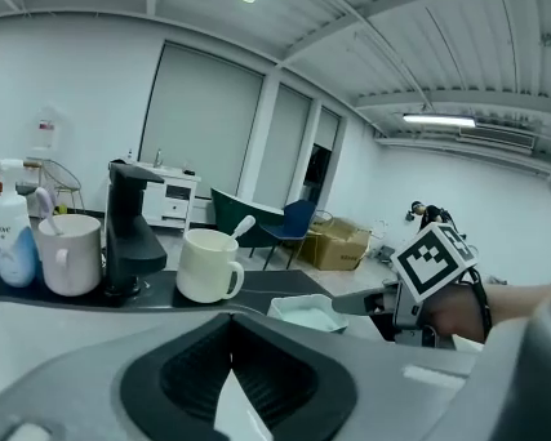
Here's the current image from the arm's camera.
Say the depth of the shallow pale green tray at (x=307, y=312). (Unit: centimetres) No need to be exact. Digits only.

32

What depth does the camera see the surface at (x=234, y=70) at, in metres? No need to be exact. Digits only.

2.48

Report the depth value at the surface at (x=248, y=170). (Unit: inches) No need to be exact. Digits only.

117

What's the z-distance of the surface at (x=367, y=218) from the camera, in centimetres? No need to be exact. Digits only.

477

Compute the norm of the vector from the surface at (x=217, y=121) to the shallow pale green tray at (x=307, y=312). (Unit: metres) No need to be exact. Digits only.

2.92

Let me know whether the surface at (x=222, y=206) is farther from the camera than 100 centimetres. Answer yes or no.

yes

